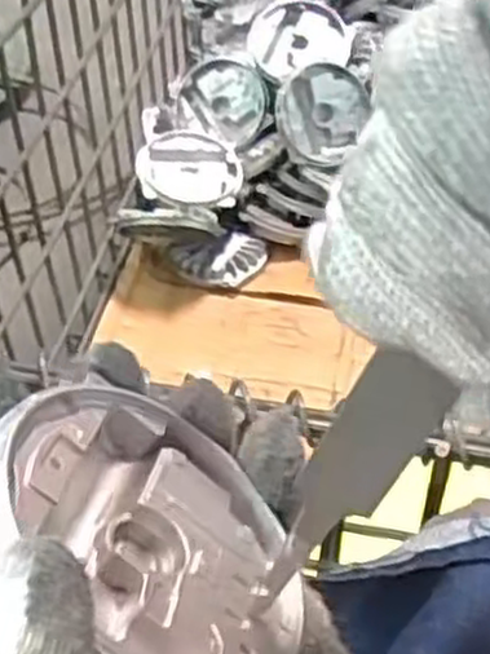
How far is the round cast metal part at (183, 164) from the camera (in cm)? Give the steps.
Opposite edges: (135, 169), (243, 169)
Physical span ≈ 11.7 cm
Apparent span = 243 - 135 = 108 px
Focal length ≈ 980 px
Distance from the camera = focal length * physical span / apparent span = 980 * 11.7 / 108 = 106.2 cm
